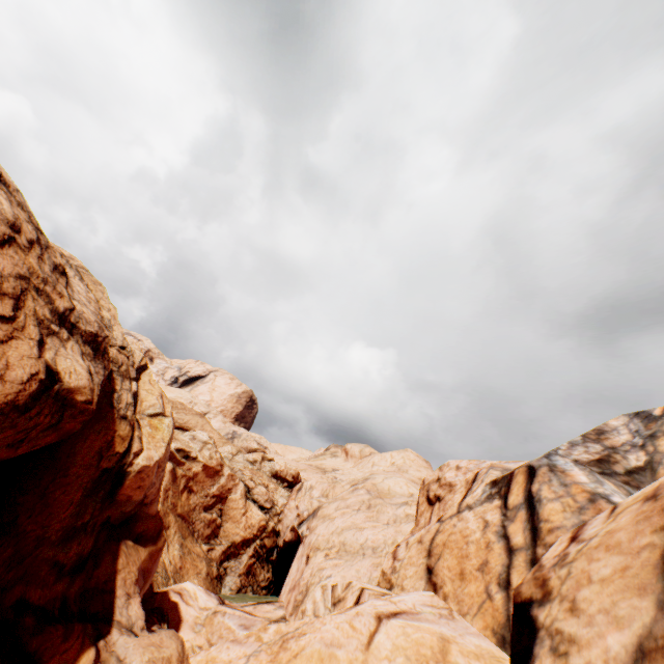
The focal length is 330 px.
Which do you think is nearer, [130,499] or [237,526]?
[130,499]

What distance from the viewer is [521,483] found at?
41.6 ft

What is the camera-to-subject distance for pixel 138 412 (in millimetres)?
12070

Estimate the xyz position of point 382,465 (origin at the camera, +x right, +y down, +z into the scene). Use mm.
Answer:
(5068, 13427, 33438)

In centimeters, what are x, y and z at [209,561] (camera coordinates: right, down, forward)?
(-893, 1669, 2411)

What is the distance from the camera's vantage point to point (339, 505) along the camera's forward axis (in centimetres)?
2372

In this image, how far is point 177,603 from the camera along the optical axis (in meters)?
16.1

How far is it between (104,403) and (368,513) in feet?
61.0

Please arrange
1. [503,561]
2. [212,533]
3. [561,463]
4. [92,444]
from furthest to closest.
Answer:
[212,533], [561,463], [503,561], [92,444]

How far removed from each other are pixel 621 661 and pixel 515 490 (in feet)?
34.2

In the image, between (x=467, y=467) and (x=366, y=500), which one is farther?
(x=366, y=500)

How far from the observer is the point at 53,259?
26.2ft

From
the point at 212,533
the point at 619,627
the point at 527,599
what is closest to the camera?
the point at 619,627

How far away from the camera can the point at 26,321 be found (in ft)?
19.4

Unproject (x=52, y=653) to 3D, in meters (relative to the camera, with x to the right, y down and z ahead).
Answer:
(-5.45, 6.26, 6.48)

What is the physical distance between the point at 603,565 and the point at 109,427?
11145 mm

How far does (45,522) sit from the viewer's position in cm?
738

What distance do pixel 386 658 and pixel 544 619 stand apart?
7259 mm

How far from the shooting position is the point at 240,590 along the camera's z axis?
25109mm

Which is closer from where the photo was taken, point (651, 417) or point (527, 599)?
point (527, 599)

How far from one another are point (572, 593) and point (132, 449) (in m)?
11.1

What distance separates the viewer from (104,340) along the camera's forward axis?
9.12 meters

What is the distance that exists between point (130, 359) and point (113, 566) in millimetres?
6867
